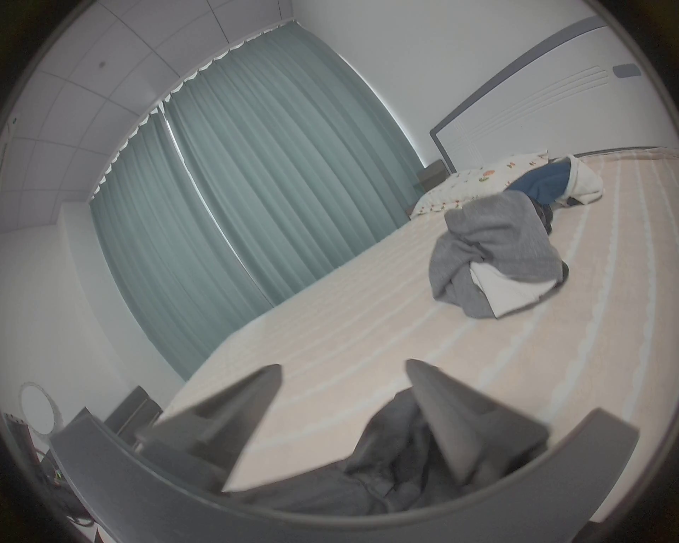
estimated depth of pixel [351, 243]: 1.412 m
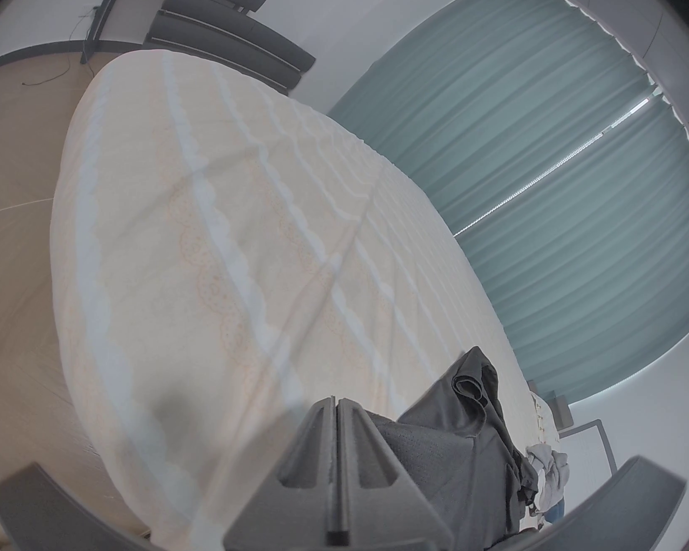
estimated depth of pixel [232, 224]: 0.127 m
